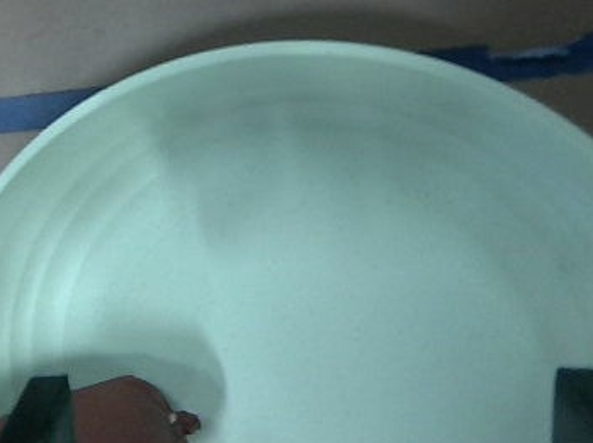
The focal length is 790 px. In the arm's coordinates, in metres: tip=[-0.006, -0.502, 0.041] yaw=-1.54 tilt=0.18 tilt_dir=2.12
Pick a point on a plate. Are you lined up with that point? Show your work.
Plate: pixel (352, 248)
Going straight down, the gripper lands at: (323, 290)
Error right in the image ~ 0.007 m
Error up in the image ~ 0.013 m
Image right, in the arm's axes = (cos(yaw), sin(yaw)) = (cos(-1.54), sin(-1.54)) = (0.031, -1.000)
Image up, in the arm's axes = (-sin(yaw), cos(yaw)) = (1.000, 0.031)
Move = error right * image right + error up * image up = 0.007 * (0.031, -1.000) + 0.013 * (1.000, 0.031) = (0.013, -0.007) m
Target = tip + move = (-0.006, -0.502) + (0.013, -0.007) = (0.007, -0.509) m
Length of the move = sqrt(0.013**2 + (-0.007)**2) = 0.015 m
Lined up (within 0.02 m)? 0.015 < 0.02, so yes
